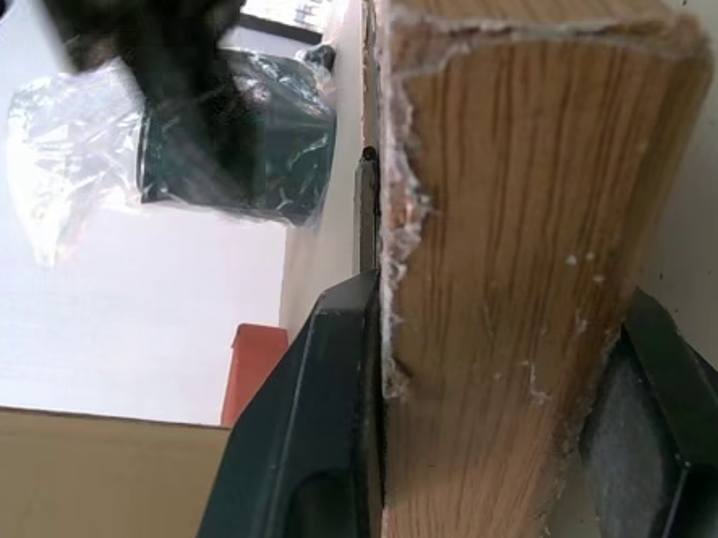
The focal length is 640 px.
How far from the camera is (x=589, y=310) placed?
0.064 m

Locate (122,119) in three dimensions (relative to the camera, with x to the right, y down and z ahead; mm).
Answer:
(-166, -106, 465)

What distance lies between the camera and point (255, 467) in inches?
2.50

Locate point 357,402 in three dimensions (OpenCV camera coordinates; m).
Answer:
(0.000, 0.014, 0.067)

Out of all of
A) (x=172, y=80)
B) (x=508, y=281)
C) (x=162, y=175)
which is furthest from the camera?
(x=162, y=175)

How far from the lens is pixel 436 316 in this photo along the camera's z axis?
0.212 ft

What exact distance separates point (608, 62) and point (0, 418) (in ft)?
0.922

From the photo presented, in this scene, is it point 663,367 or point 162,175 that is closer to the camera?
point 663,367

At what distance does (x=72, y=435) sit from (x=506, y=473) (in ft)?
0.772

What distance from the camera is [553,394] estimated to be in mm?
73

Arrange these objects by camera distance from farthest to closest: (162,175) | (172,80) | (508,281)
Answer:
(162,175)
(172,80)
(508,281)

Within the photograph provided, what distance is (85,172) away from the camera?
0.483 meters

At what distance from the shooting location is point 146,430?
283 mm

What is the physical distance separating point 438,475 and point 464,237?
40 mm

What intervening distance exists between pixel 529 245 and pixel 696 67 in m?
0.022

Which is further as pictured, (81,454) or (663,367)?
(81,454)

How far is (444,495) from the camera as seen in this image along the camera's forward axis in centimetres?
9.0

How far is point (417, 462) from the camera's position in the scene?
0.270 feet

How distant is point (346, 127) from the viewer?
44.8cm

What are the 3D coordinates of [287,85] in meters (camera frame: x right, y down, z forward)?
(-0.052, -0.137, 0.478)

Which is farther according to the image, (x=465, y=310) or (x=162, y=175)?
(x=162, y=175)

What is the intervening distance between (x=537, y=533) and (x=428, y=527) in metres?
0.020
